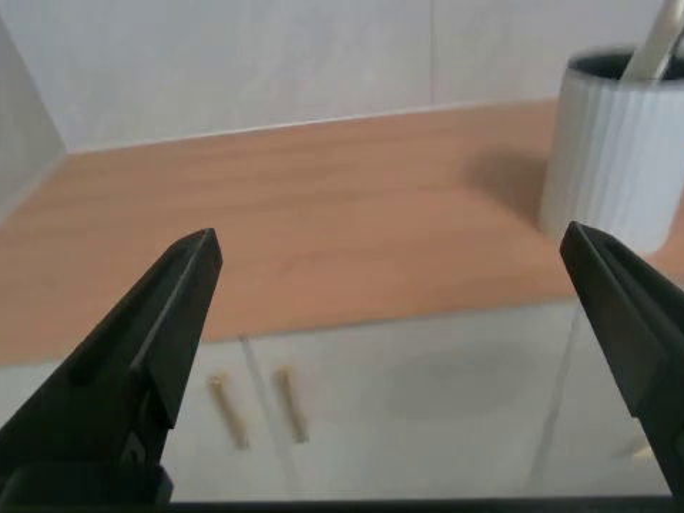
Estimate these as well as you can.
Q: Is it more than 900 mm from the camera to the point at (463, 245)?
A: No.
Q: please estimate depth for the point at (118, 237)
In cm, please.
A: 69.3 cm.
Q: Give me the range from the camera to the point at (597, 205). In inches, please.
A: 19.6 in.
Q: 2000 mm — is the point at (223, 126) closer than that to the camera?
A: Yes.
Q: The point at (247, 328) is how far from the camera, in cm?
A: 50.4 cm.
